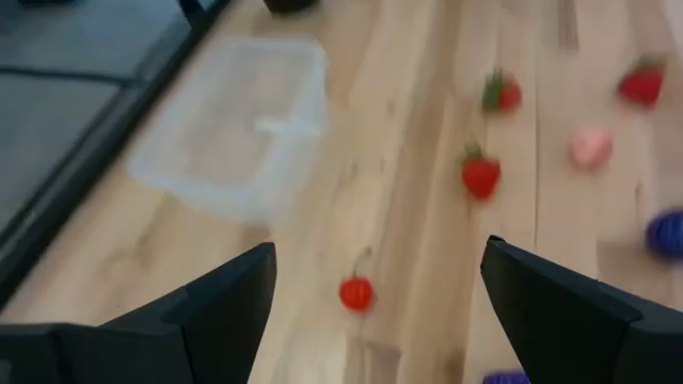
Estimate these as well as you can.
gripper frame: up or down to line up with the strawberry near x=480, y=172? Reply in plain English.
The gripper should go down.
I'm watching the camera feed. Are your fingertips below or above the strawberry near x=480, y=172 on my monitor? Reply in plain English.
The fingertips appear below the strawberry near x=480, y=172 in the photo.
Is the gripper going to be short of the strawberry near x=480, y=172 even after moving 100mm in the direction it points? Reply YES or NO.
YES.
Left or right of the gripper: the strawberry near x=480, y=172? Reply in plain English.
Right, that's it.
